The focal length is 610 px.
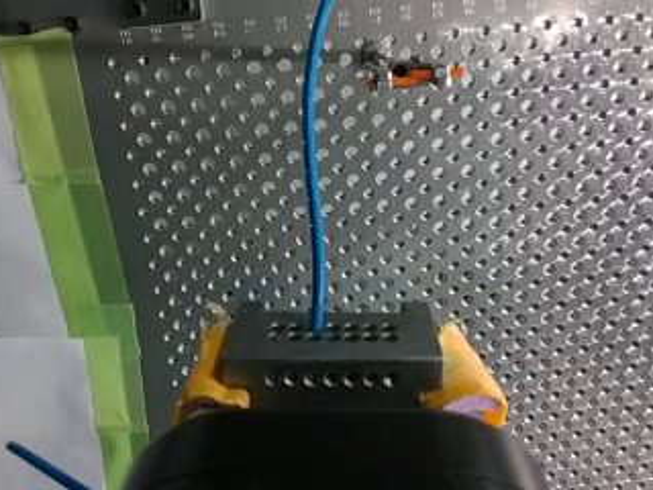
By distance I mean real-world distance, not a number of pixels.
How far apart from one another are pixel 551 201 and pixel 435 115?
0.345 feet

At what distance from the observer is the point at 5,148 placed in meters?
0.418

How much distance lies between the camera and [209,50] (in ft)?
1.317

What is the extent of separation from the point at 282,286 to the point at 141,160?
0.134 m

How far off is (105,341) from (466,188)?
11.54 inches

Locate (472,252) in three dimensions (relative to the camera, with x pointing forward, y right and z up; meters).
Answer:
(0.454, 0.108, -0.005)

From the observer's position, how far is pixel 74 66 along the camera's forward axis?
1.320 feet

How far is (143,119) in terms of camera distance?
41.4 centimetres

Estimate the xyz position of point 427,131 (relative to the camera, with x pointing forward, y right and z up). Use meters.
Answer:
(0.424, 0.069, 0.078)

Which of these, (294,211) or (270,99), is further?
(294,211)

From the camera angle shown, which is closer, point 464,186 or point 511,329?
point 464,186

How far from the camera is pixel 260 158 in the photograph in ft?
1.399

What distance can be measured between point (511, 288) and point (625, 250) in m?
0.087

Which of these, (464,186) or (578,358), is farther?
(578,358)

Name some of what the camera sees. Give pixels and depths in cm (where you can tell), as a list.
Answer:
- grey connector block [331,352]
- orange clip [413,78]: 25.5 cm
- blue cable [311,164]

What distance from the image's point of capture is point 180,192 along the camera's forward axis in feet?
1.423

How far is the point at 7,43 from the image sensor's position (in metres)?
0.396

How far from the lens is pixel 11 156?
1.378 ft
